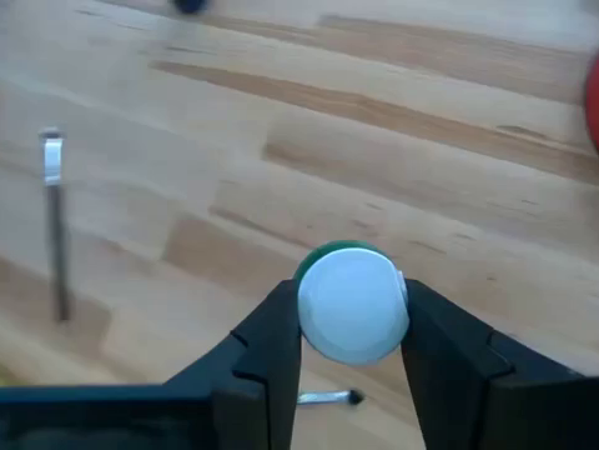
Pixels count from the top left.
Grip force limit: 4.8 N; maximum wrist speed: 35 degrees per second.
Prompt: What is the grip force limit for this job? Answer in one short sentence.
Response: The grip force limit is 4.8 N.

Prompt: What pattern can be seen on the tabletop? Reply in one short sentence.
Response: It has wood grain with lighter and darker brown streaks and strips.

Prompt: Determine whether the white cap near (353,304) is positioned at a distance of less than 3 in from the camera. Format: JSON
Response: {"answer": false}

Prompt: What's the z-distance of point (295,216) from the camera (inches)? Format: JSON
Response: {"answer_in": 10.7}

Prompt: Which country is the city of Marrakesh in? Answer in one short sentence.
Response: Marrakesh is in Morocco.

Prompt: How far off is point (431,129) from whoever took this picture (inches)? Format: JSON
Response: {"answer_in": 10.2}

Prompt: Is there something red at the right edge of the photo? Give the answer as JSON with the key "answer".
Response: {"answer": "yes"}

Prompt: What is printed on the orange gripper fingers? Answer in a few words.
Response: The gripper fingers are black, not orange.

